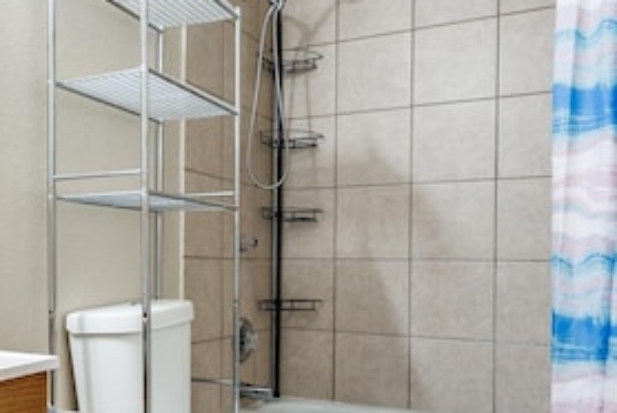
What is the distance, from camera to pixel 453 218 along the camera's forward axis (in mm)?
2764

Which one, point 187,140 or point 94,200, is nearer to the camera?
point 94,200

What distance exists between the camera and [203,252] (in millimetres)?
2327

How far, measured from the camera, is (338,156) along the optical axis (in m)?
2.91

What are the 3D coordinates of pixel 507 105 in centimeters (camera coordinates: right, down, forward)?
(68, -35, 275)

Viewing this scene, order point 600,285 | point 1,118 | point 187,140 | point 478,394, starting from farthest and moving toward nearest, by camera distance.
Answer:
point 478,394
point 187,140
point 600,285
point 1,118

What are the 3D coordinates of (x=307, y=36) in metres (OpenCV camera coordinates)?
(-0.03, -0.69, 2.99)

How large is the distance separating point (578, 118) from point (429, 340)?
1.11 meters

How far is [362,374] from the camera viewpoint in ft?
9.21

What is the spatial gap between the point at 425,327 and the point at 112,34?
1.60m

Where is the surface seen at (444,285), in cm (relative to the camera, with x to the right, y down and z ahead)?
(49, 30, 276)

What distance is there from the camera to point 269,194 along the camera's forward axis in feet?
9.58

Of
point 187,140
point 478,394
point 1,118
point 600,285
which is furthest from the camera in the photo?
point 478,394

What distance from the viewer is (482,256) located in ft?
8.95

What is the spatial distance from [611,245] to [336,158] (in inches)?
49.1

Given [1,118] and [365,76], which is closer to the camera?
[1,118]

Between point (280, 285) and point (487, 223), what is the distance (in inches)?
32.4

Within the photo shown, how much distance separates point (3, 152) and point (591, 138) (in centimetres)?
142

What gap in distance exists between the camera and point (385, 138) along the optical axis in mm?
2859

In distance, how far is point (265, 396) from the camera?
2642 millimetres

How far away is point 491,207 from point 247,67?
40.9 inches

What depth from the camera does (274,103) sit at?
2.97 metres

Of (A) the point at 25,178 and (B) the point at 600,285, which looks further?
(B) the point at 600,285
